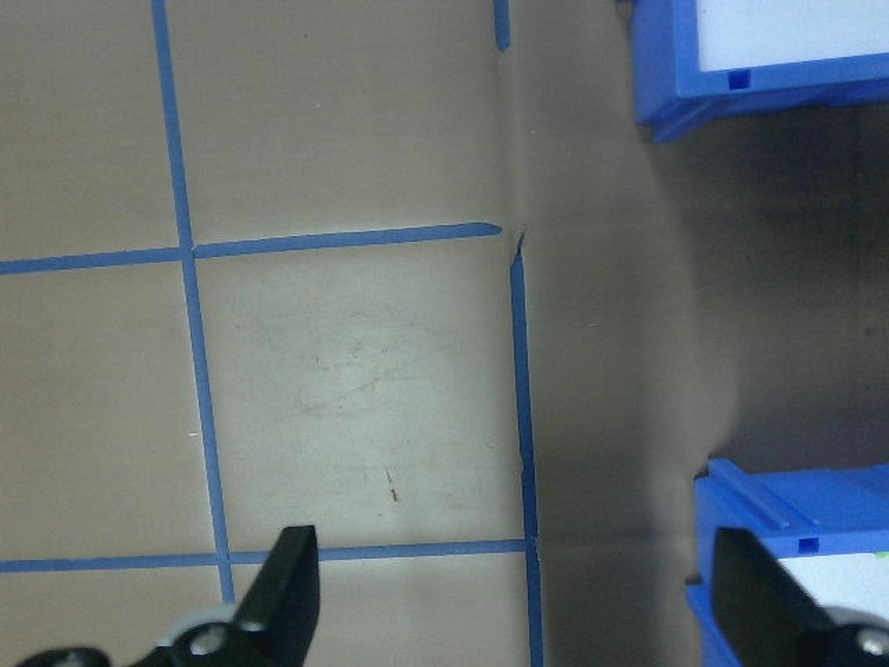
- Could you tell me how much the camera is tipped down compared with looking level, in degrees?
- 82°
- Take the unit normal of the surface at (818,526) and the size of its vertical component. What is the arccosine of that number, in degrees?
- 90°
